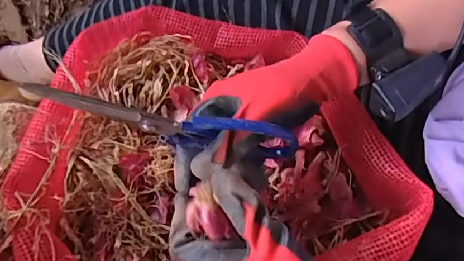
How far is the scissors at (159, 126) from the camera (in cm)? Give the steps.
Edges: (30, 92), (296, 137)
Real span across the line of sight ~ 20.0 cm
Span in the image = sqrt((296 - 30)**2 + (137 - 92)**2) = 270 px
Focal length ~ 410 px
Distance from the camera = focal length * real span / span in the image = 410 * 20.0 / 270 = 30.4 cm
